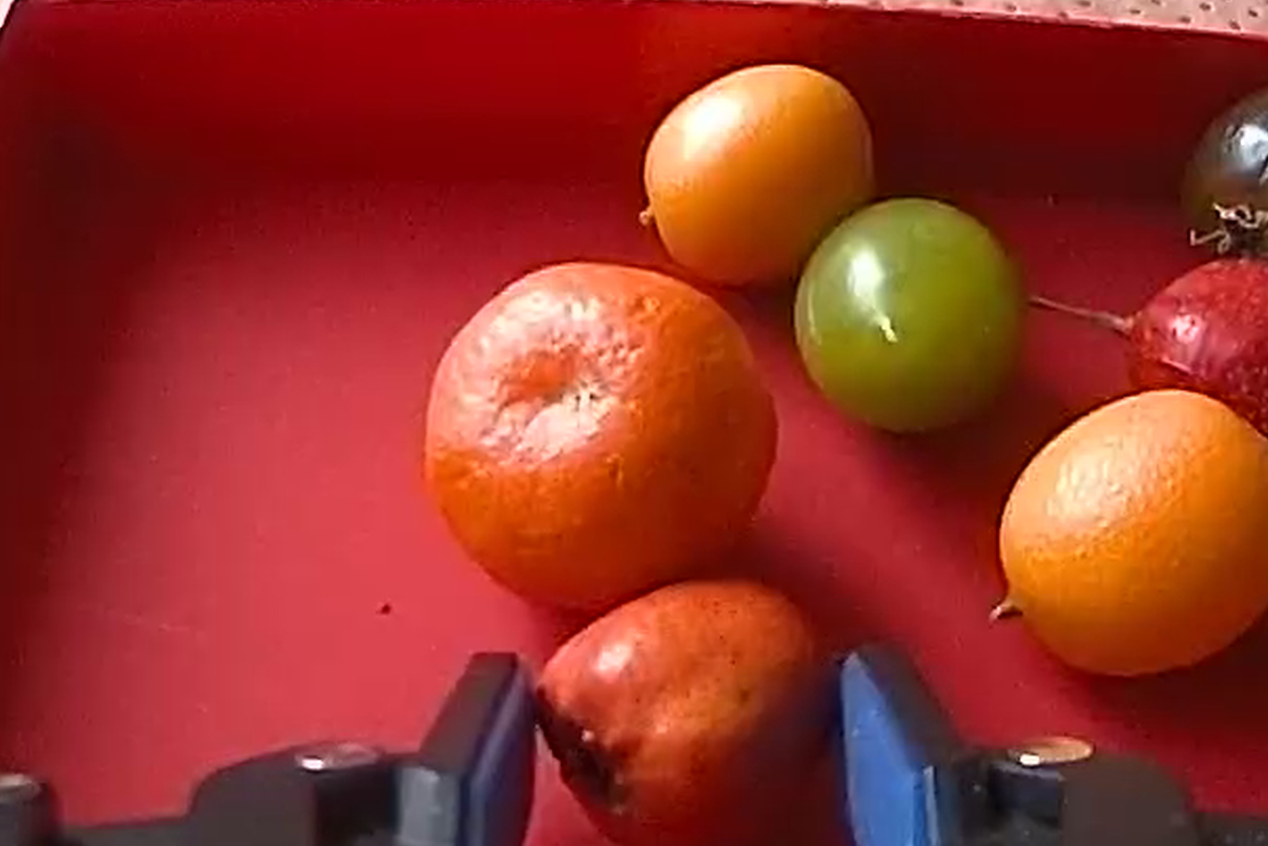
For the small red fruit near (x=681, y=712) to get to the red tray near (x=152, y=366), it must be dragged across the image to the left.
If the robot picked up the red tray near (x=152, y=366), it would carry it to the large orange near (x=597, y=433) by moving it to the right in the frame.
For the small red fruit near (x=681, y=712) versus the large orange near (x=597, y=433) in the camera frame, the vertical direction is down.
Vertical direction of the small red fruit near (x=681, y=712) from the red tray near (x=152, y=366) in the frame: down
